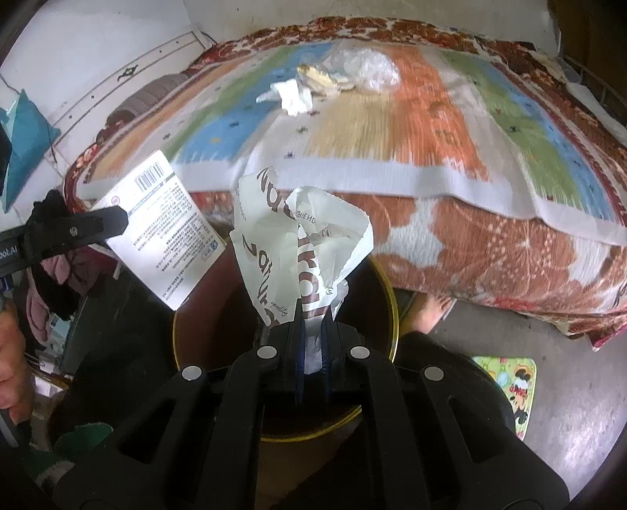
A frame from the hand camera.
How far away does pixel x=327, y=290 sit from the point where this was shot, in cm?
10.8
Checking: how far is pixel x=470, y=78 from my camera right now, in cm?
38.8
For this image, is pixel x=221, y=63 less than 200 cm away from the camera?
Yep
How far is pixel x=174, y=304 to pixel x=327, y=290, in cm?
12.4
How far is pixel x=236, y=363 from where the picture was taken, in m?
0.071
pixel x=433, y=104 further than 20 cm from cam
Yep
